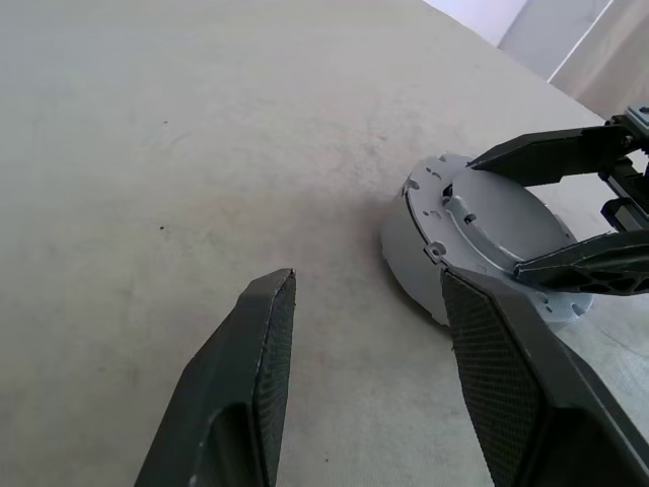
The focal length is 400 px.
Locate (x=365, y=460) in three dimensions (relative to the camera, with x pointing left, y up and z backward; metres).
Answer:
(-0.013, -0.072, -0.132)

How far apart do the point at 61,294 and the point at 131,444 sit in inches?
2.28

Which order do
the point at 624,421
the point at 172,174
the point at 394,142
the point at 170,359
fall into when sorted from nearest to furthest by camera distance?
1. the point at 624,421
2. the point at 170,359
3. the point at 172,174
4. the point at 394,142

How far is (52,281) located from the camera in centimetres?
13.5

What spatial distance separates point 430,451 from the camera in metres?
0.141

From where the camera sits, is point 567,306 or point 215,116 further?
point 215,116

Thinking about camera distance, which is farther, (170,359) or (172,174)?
(172,174)

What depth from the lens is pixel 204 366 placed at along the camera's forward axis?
2.53 inches

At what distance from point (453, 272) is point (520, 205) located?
0.104m

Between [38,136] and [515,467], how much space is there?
216 millimetres

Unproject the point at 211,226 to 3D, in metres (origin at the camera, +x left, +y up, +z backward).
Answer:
(0.051, 0.008, -0.178)

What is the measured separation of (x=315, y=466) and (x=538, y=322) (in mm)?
89

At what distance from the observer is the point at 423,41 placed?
0.483 metres

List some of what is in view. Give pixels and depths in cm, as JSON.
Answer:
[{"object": "motor housing", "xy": [411, 238], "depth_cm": 16.6}]

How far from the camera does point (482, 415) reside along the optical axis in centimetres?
7.8

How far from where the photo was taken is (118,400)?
117 millimetres

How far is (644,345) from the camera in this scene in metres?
0.227

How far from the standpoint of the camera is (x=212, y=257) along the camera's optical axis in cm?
16.7
